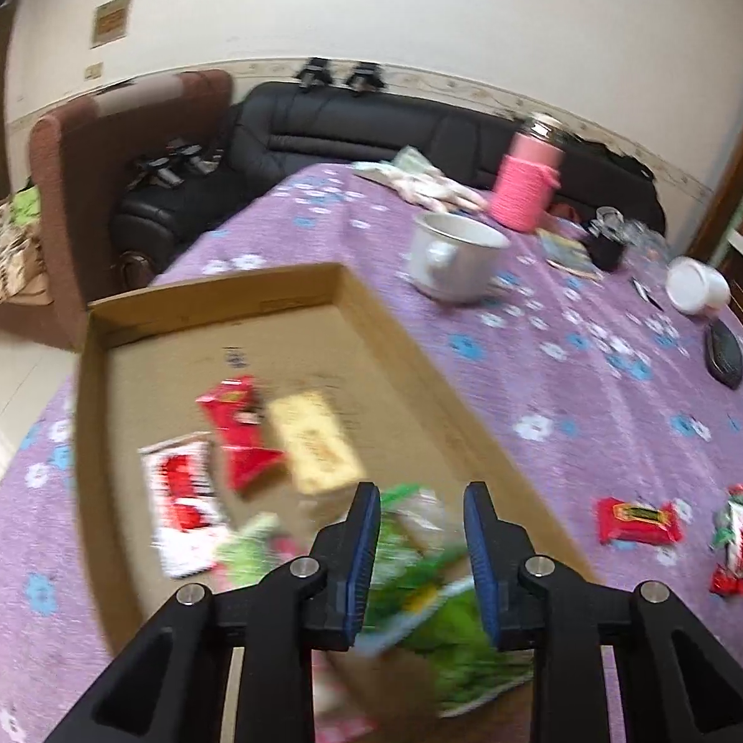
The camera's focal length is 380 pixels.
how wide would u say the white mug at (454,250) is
0.079 m

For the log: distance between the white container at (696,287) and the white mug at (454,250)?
0.442 m

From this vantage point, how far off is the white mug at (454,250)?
0.292 m

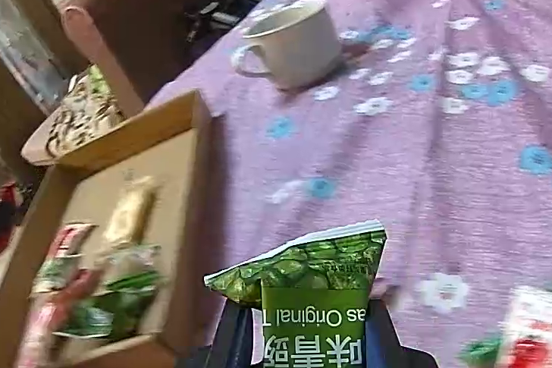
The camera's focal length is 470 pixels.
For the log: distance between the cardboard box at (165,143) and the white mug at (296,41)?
0.184 m

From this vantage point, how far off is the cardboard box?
0.487 m

